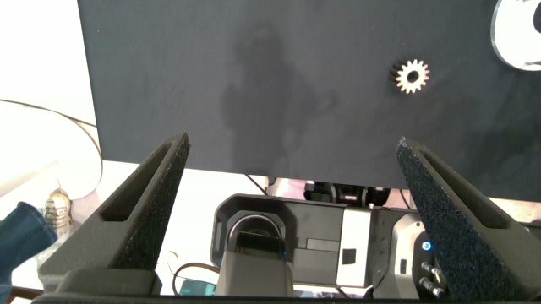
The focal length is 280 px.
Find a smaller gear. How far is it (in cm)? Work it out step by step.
Position in the image: (410, 72)
Edge pixels: (406, 62), (415, 90)
Span in the image = √((415 − 406)² + (90 − 62)²) = 29 px
Real span ≈ 3.8 cm
Distance = focal length × real span ÷ span in the image = 280 × 3.8 ÷ 29 = 36.7 cm
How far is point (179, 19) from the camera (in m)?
0.342
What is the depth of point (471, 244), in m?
0.078
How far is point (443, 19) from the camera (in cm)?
34.4
